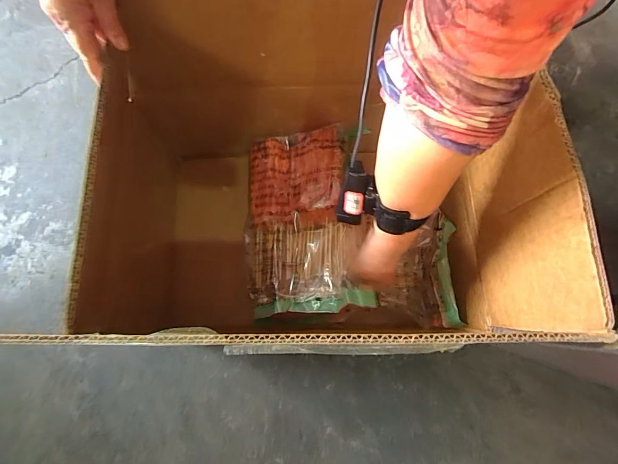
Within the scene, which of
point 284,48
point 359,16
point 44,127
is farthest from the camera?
point 44,127

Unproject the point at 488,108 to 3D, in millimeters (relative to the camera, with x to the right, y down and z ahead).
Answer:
(125, -86, 227)

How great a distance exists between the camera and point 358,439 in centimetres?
59.3

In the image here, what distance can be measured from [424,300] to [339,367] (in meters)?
0.213

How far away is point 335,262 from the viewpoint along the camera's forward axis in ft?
1.839

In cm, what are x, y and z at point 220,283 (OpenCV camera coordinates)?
(-21.7, 12.8, 80.9)

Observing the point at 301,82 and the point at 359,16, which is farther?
the point at 301,82

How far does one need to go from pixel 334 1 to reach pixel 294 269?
0.385 m

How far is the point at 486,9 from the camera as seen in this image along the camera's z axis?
0.181m

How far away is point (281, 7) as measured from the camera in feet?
1.249

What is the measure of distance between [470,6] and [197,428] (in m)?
0.704

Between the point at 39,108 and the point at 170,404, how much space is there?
0.748 m

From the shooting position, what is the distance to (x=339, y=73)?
472 mm

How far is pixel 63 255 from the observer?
686 mm

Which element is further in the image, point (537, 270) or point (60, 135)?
point (60, 135)

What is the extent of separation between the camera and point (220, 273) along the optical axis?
815mm

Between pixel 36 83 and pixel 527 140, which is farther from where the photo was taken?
pixel 36 83

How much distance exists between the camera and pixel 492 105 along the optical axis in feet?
0.743

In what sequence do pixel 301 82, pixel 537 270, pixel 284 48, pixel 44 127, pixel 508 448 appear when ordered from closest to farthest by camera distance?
pixel 537 270 < pixel 284 48 < pixel 301 82 < pixel 508 448 < pixel 44 127

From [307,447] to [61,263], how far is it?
610mm

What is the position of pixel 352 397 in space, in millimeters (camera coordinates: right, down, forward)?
(82, 308, 610)

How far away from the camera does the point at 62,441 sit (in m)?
0.588

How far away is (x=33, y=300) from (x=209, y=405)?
411 mm
